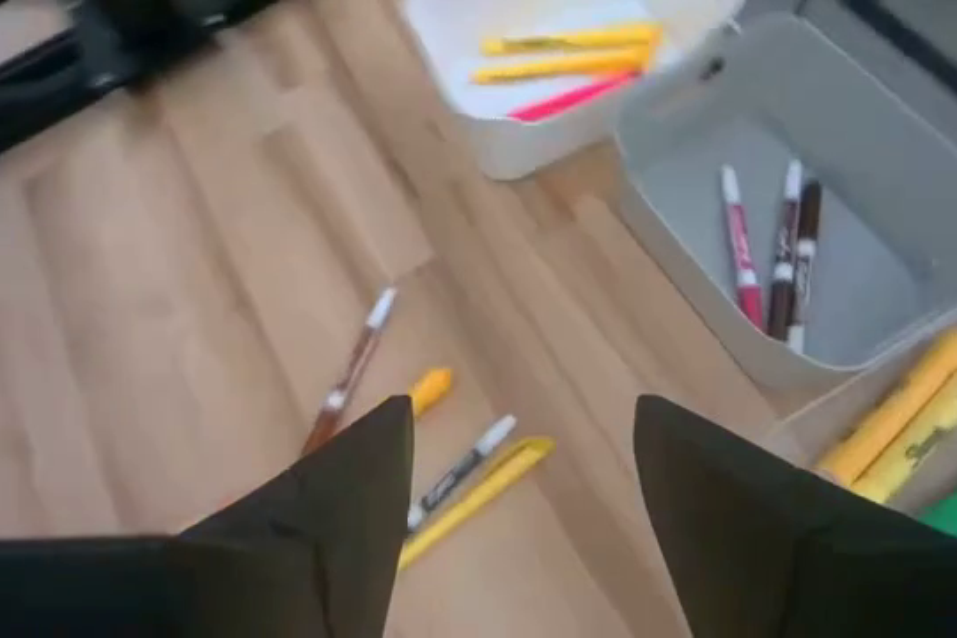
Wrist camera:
Compared with the white bin seen at [534, 130], is the grey bin seen at [904, 197] on the right or the left in the picture?
Right.
Say the robot moves its gripper 610 mm forward in the direction it's pointing. Would the fingertips end up short of where they'd be level with the white bin seen at [534, 130]?
No.
Is it true that advancing the gripper 100 mm would make its fingertips overshoot the grey bin seen at [904, 197]?
No.
